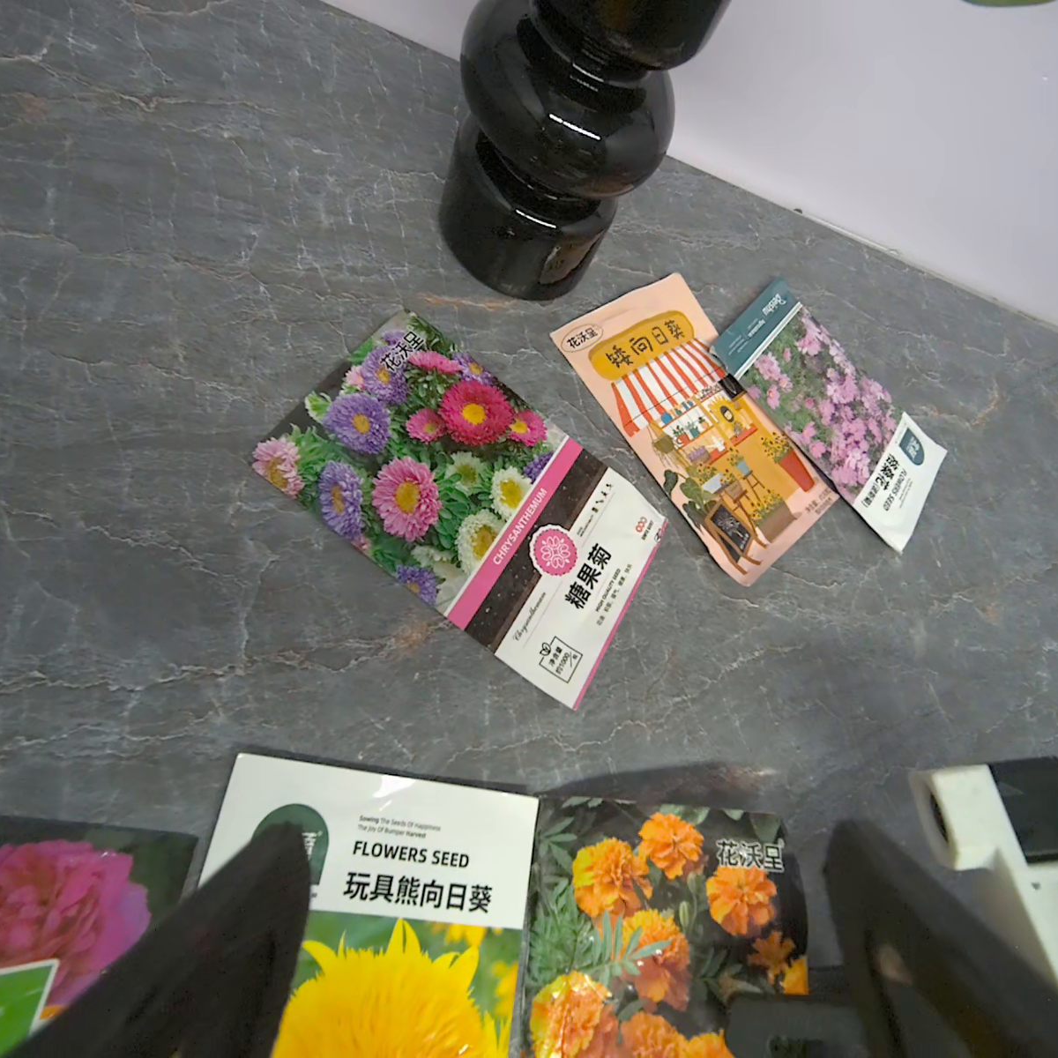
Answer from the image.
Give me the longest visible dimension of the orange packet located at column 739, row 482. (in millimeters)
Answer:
About 173 mm
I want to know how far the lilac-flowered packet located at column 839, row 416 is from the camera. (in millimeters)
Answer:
About 401 mm
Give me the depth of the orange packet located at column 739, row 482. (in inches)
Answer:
About 13.6 in
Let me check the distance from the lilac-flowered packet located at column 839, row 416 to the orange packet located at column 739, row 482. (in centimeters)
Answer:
About 11.0 cm
